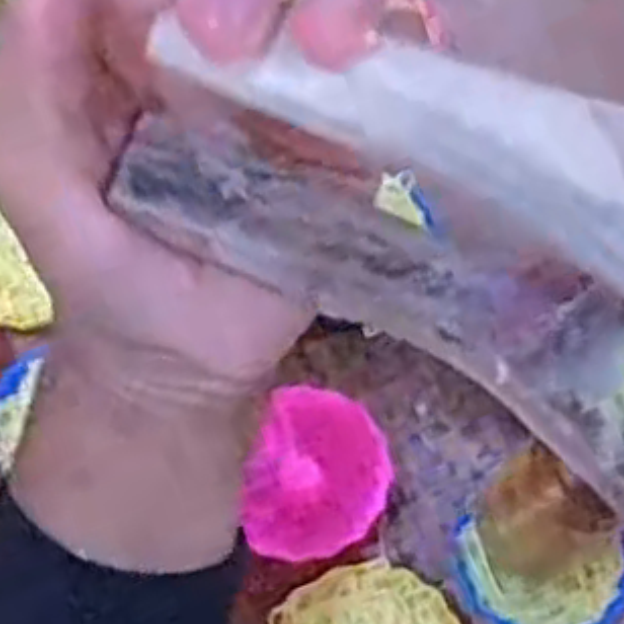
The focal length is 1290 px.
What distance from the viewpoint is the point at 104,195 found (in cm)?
27.8

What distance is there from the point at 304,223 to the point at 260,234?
0.47 inches

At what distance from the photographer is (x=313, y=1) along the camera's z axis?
235 mm

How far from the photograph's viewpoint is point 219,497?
312 millimetres

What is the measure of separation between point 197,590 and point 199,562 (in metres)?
0.026

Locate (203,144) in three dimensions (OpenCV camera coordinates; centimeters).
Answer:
(-2.4, -3.8, 29.1)

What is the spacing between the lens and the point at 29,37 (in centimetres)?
25.2

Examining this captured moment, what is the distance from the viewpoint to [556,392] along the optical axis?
288mm

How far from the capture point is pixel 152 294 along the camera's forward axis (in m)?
0.287

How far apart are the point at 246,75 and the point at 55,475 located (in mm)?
113

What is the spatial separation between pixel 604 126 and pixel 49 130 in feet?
0.365

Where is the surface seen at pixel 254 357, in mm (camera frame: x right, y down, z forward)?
(-14, 11, 303)

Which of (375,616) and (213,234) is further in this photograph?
(375,616)

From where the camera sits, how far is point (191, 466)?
1.012ft

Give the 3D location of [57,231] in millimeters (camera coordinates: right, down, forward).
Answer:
(-55, -17, 279)

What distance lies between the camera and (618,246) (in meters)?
0.243

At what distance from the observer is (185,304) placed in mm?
291

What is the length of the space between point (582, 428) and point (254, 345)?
7.8 cm

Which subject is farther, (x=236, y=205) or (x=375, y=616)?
(x=375, y=616)

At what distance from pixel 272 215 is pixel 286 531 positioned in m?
0.179
